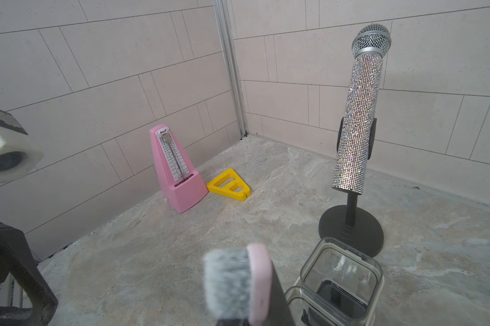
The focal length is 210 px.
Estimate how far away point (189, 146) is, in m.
0.761
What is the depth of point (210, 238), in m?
0.472
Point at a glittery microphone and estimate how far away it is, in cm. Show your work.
Location: (371, 43)
Edges: (343, 191), (375, 23)
Size in the image = sqrt((375 - 343)^2 + (191 - 23)^2) = 171 px
Actual size ≈ 22.1 cm
Distance from the camera = focal length * actual size / size in the image = 210 * 22.1 / 171 = 27.1 cm
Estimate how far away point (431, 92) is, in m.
0.408
